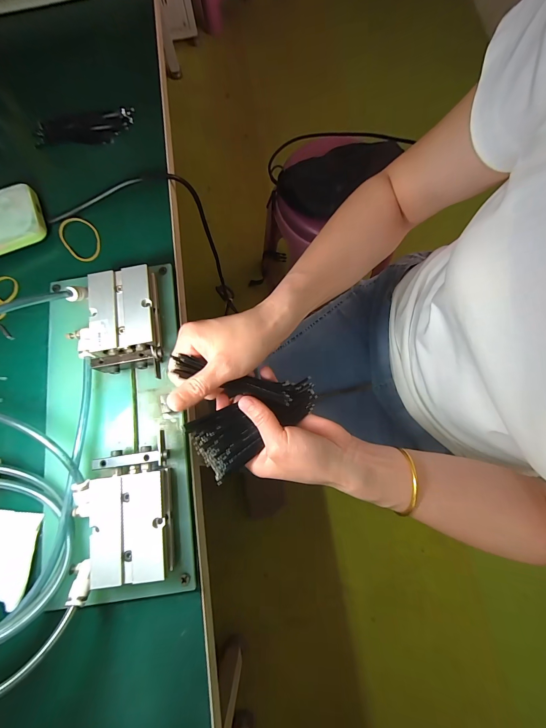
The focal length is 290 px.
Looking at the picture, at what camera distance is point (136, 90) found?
47.4cm

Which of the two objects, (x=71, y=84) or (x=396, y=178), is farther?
(x=71, y=84)

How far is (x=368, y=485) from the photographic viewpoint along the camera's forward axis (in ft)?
0.783

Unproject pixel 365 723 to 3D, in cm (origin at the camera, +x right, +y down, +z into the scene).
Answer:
(25.6, 100.0, 80.6)

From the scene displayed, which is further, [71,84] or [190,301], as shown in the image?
[190,301]

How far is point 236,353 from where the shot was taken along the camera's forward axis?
0.745ft

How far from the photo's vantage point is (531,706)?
795 millimetres

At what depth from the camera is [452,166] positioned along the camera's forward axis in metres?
0.234

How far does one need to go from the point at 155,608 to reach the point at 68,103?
71.3 cm

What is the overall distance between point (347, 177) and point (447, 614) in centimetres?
121.5

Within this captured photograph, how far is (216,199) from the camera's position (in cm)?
124.6

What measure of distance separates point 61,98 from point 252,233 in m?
0.644

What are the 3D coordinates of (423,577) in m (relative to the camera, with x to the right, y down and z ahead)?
(0.454, 0.646, 0.876)

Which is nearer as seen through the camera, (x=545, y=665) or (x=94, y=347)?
(x=94, y=347)

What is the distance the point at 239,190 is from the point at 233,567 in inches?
56.12

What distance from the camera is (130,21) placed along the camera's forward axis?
1.302ft

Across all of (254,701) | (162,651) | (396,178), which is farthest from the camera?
(254,701)

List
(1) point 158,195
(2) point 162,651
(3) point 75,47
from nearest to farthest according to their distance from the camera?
(2) point 162,651, (1) point 158,195, (3) point 75,47

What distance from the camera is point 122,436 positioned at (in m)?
0.248

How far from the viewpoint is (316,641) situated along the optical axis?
32.70 inches

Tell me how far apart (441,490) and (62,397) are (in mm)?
340

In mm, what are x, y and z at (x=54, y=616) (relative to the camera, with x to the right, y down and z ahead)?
(-163, 189, 217)

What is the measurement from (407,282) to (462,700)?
117.0cm
